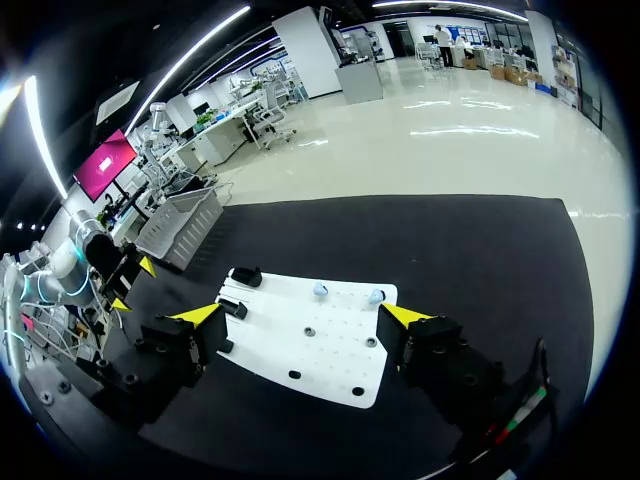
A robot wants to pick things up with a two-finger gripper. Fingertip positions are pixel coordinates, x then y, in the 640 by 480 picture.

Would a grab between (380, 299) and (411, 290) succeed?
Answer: No

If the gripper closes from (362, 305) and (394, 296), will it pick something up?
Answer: Yes

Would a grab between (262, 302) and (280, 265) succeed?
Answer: No

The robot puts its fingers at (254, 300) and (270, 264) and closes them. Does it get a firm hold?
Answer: Yes

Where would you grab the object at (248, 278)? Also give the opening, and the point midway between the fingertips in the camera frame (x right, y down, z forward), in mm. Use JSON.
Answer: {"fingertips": [[229, 291], [267, 269]], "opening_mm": 82, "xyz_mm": [-104, 81, 348]}

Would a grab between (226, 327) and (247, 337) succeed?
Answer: No

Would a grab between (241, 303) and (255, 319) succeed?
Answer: Yes

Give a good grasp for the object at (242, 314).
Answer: [[237, 326], [253, 301]]

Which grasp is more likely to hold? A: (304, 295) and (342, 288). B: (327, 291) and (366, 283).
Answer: A

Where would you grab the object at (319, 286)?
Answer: [[321, 304], [325, 282]]

